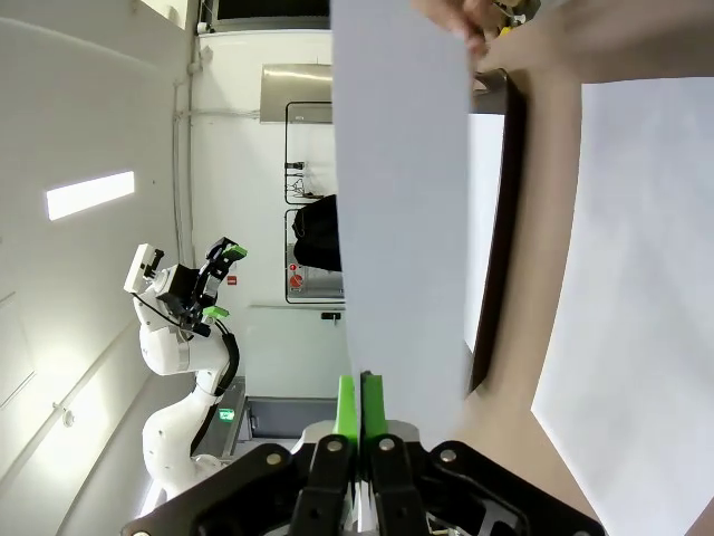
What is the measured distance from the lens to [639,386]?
20.5 centimetres

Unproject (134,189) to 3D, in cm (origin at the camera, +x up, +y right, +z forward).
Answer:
(75.8, -188.1, 293.6)

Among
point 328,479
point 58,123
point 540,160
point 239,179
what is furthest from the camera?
point 239,179

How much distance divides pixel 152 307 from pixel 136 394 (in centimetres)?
301.5

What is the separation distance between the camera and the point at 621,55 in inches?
7.96

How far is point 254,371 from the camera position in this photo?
4.852 m

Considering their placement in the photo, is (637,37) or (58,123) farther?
(58,123)

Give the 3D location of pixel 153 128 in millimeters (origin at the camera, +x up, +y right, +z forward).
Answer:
(1366, -1867, 3129)

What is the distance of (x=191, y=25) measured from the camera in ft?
10.993

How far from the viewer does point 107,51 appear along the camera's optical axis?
6.964 feet

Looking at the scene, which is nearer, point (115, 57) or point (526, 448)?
point (526, 448)

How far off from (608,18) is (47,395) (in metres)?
2.711

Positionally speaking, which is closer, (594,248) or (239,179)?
(594,248)

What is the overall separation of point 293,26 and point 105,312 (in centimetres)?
322.1

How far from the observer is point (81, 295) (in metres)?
2.258

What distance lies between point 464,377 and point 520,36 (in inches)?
14.35

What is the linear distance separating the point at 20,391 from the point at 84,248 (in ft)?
3.556

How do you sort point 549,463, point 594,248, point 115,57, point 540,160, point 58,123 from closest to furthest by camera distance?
point 594,248 → point 549,463 → point 540,160 → point 58,123 → point 115,57

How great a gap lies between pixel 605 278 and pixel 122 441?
11.003 feet

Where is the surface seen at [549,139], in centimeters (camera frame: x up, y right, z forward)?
(12.7, 17.1, 31.9)

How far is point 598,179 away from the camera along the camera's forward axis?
0.831 feet

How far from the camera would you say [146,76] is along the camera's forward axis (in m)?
2.808

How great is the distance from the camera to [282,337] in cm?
469.5
